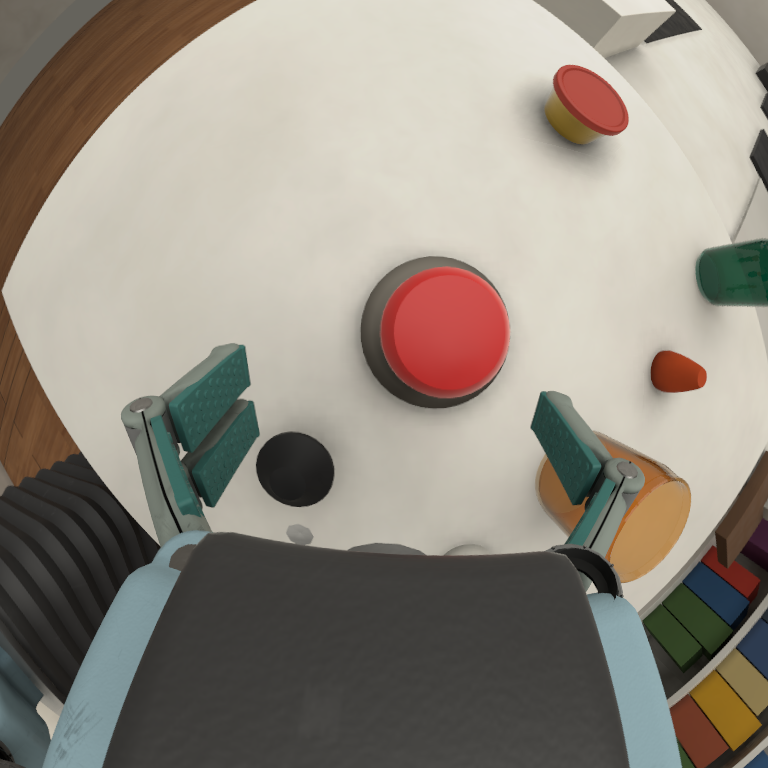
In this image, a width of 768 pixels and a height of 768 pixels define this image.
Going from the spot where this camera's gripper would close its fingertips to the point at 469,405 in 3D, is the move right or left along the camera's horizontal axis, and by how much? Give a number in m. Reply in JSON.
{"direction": "right", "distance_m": 0.065}

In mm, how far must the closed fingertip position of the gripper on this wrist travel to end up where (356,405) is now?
127

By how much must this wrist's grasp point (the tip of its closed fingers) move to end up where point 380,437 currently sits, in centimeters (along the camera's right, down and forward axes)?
(-0.7, 3.6, 12.8)

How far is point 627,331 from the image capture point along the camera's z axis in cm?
25.4

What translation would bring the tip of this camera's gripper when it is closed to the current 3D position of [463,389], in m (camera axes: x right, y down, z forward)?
(0.047, -0.004, 0.075)

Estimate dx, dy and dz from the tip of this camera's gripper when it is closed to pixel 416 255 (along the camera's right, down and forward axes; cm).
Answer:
(2.1, -10.6, 10.7)

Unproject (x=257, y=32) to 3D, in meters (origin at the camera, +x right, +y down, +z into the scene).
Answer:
(-0.137, -0.380, 0.190)

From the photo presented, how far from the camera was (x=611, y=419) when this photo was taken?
0.27m

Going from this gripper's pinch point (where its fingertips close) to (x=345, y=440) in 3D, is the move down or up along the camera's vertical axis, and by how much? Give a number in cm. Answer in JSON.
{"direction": "down", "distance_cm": 3.8}

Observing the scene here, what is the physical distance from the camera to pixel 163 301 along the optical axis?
9.31 inches

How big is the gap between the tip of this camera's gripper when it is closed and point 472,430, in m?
0.15

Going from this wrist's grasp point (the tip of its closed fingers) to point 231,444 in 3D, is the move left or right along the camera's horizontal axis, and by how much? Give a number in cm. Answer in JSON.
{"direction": "left", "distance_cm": 6.2}

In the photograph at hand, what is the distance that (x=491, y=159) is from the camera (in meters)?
0.23

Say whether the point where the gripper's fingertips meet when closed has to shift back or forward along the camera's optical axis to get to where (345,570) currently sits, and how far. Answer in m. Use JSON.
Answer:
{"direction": "back", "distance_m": 0.112}

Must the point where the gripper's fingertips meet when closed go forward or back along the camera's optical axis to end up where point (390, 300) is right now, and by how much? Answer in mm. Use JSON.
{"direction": "forward", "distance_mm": 71}

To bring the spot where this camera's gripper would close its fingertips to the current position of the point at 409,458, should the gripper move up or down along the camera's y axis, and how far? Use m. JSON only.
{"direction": "down", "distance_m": 0.054}

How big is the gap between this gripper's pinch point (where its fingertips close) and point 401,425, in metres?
0.13

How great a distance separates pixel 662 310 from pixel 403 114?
0.32 meters

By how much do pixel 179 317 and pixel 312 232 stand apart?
13.3 centimetres

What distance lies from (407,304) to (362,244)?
3.05 inches
